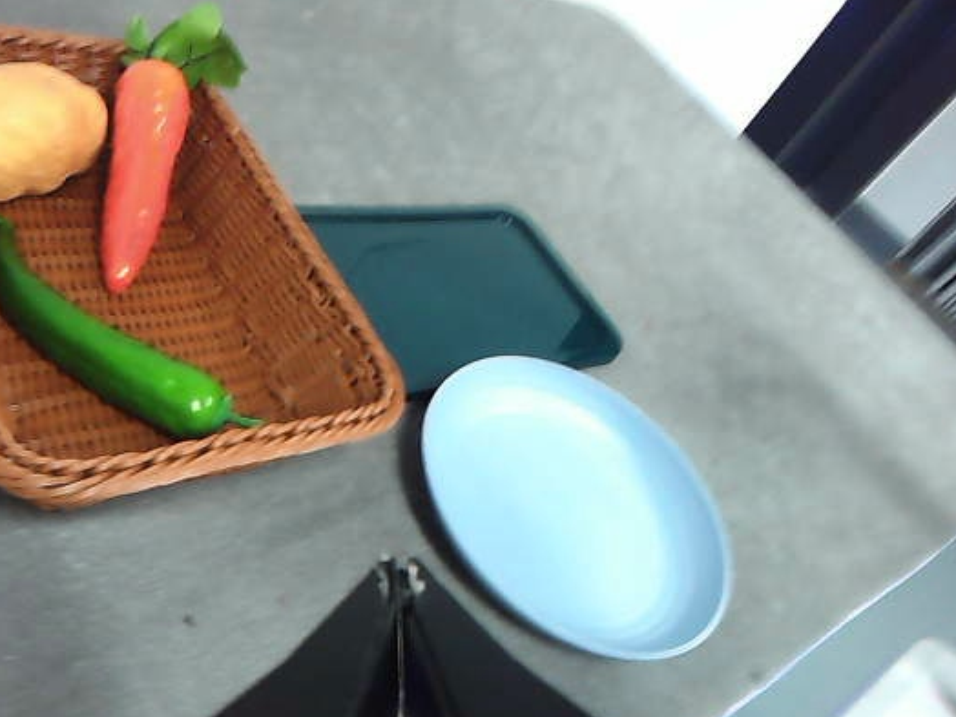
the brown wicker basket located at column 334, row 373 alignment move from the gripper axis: Left by 33 mm; down by 52 mm
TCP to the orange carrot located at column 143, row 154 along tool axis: 348 mm
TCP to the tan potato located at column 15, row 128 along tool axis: 313 mm
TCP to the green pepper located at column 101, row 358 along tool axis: 245 mm
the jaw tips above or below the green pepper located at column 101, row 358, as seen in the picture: Below
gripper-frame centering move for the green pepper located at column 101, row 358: Left by 135 mm; down by 34 mm
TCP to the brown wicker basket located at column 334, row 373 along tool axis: 283 mm
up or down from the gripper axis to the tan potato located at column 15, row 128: Up
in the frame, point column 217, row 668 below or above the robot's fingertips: Below
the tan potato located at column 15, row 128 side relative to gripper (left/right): Left
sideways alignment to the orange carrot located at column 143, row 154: Left by 137 mm
